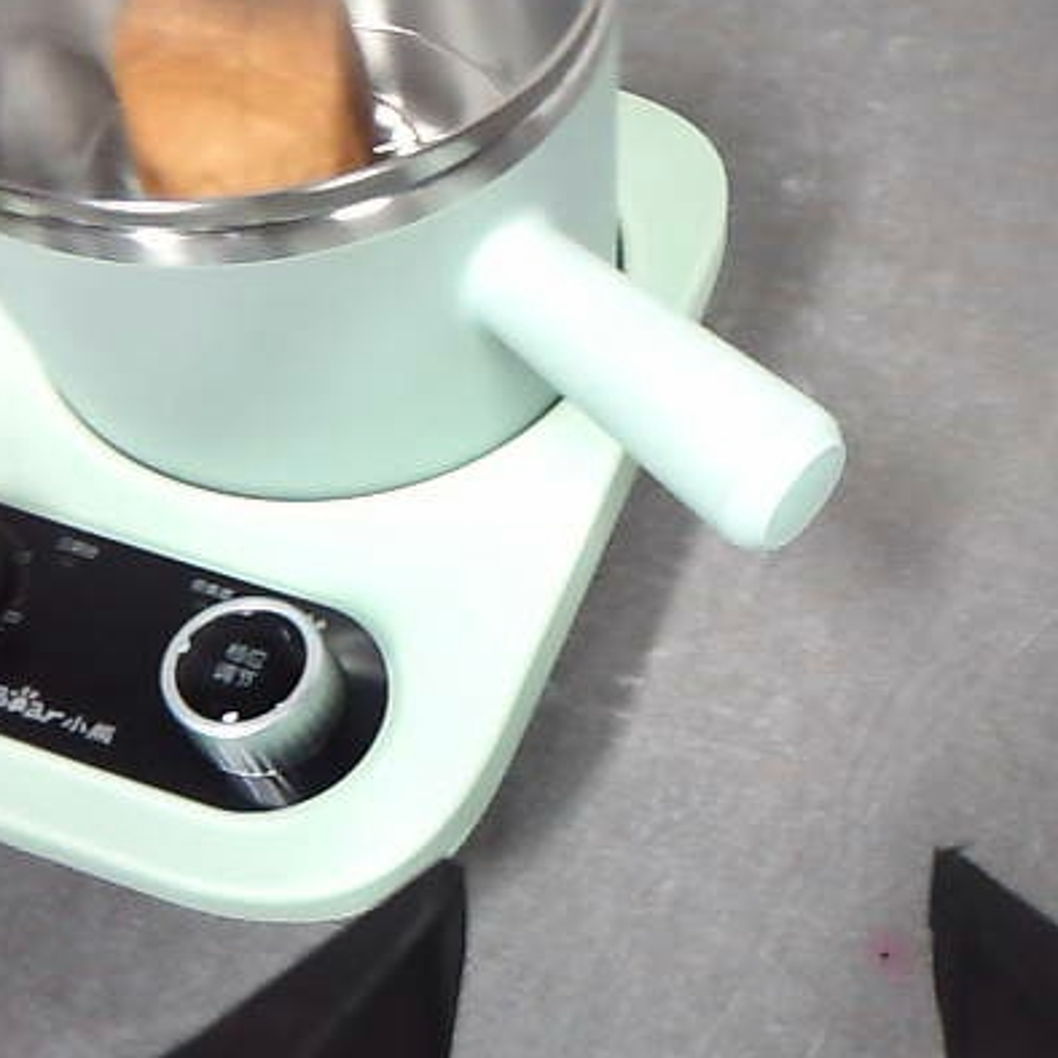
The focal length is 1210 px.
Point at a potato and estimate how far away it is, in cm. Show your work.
Position in the image: (234, 87)
Edges: (116, 83), (361, 83)
Apparent span = 361 - 116 = 245 px
Physical span ≈ 4.9 cm
Distance from the camera = focal length * physical span / apparent span = 1210 * 4.9 / 245 = 24.2 cm
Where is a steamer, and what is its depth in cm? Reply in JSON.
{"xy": [299, 342], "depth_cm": 24.8}
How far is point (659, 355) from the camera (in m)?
0.24
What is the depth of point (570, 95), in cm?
24.7
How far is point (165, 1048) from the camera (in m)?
0.29
